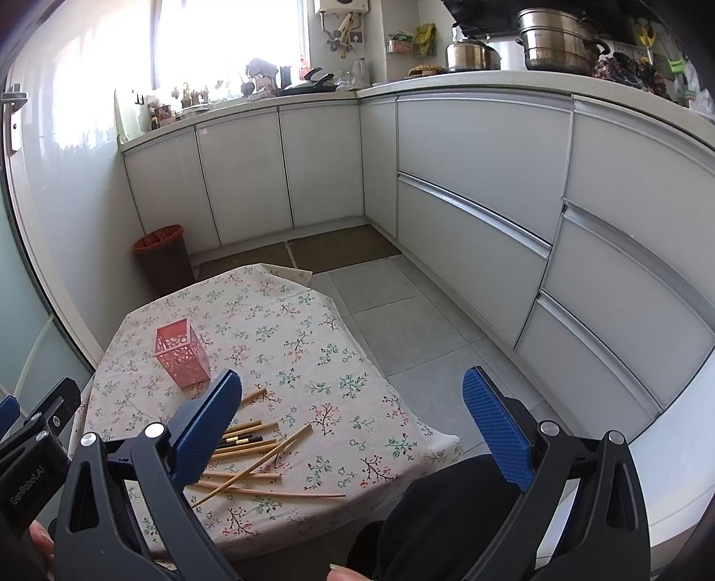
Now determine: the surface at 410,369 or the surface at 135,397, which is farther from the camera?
The surface at 410,369.
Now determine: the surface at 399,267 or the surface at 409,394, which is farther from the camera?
The surface at 399,267.
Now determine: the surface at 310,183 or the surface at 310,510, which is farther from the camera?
The surface at 310,183.
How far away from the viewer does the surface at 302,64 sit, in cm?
About 133.2 cm.
